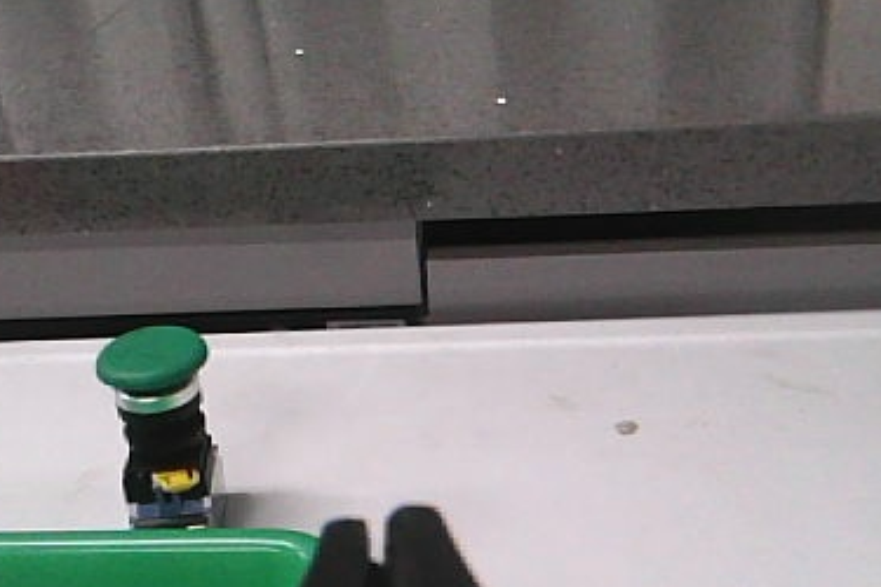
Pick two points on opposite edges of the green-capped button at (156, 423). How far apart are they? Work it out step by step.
Actual span ≈ 6.9 cm
Edge pixels: (150, 327), (164, 526)
Span in the image = √((164 − 150)² + (526 − 327)²) = 199 px
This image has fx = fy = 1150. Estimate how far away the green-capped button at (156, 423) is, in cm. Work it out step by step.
Depth = focal length × actual span ÷ span in the image = 1150 × 6.9 ÷ 199 = 39.9 cm
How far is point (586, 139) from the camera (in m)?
0.50
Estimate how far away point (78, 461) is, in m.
0.48
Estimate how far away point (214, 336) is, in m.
0.56
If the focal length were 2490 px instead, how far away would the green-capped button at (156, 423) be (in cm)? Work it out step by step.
Depth = focal length × actual span ÷ span in the image = 2490 × 6.9 ÷ 199 = 86.3 cm
